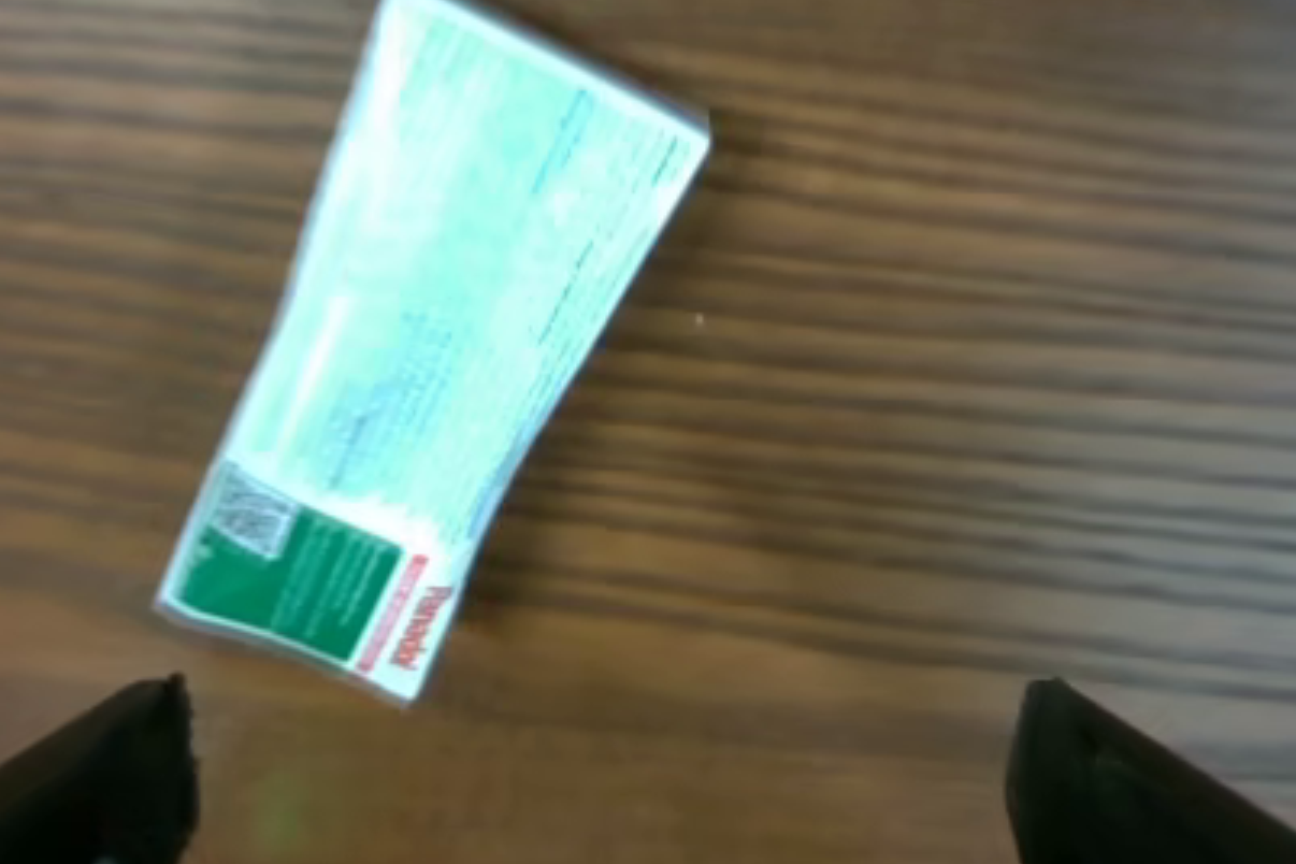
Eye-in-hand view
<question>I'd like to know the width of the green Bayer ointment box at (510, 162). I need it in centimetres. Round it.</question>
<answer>5</answer>
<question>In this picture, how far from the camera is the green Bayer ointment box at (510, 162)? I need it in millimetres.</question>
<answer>150</answer>
